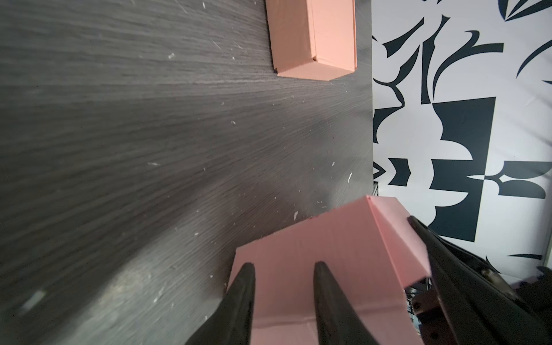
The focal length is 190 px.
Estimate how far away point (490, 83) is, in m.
0.507
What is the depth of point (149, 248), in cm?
10.3
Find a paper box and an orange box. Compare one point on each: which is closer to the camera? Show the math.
Paper box: at (363, 237), depth ≈ 9.2 cm
Orange box: at (311, 26), depth ≈ 15.4 cm
Comparison: 9.2 < 15.4
Closer to the camera: paper box
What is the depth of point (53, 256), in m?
0.075
